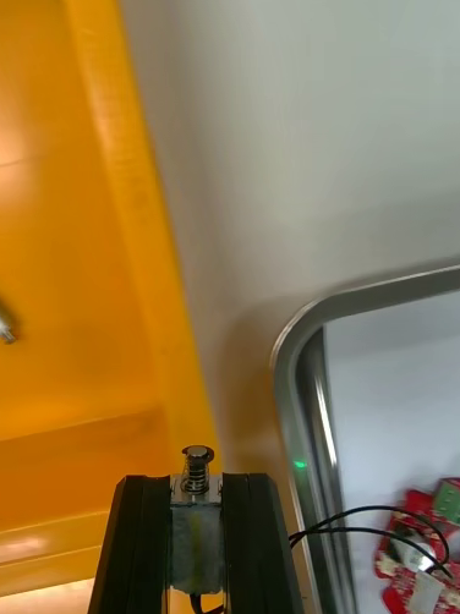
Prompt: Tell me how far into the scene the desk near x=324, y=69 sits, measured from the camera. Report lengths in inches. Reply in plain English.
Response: The photo places the desk near x=324, y=69 at a depth of 8.5 inches.

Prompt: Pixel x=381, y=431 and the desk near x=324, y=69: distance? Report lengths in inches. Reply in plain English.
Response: A string stretched from pixel x=381, y=431 to the desk near x=324, y=69 would measure 7.3 inches.

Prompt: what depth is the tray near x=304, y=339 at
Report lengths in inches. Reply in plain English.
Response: The camera is separated from the tray near x=304, y=339 by 8.6 inches.

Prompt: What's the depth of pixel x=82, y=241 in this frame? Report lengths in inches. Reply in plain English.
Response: The depth at pixel x=82, y=241 is 8.9 inches.

